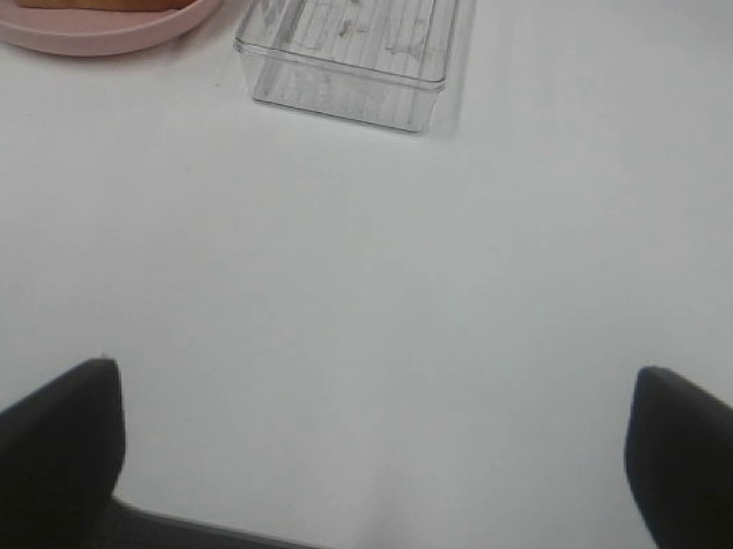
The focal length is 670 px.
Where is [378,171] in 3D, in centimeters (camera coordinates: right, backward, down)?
(0.8, -42.0, -6.4)

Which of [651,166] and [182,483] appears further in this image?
[651,166]

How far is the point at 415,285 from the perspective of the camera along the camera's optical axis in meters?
0.380

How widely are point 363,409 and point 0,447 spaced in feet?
0.859

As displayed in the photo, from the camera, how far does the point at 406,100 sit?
41.6 centimetres

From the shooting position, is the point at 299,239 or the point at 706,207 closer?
the point at 299,239

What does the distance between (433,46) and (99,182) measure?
9.87 inches

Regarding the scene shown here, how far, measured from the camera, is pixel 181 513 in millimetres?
310

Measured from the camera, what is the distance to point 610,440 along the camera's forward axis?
34.4 cm

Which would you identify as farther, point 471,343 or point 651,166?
point 651,166

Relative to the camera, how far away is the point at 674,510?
4.24 inches

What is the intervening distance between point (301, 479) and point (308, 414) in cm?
3.1

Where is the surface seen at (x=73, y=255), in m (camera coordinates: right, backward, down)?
(-0.158, -0.371, -0.011)

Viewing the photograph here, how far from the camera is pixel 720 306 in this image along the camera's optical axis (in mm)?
392

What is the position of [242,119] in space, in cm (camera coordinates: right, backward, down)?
(-8.0, -43.2, -10.0)

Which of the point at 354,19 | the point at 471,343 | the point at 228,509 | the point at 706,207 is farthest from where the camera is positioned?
the point at 354,19

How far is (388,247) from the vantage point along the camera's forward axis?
1.285 feet

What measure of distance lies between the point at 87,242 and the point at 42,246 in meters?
0.022

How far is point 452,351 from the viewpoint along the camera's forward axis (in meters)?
0.362

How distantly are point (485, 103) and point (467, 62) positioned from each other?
1.59 inches

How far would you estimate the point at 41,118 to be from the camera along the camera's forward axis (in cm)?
41.8

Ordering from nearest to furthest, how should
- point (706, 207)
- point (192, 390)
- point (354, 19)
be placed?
point (192, 390), point (706, 207), point (354, 19)

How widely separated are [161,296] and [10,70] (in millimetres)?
199
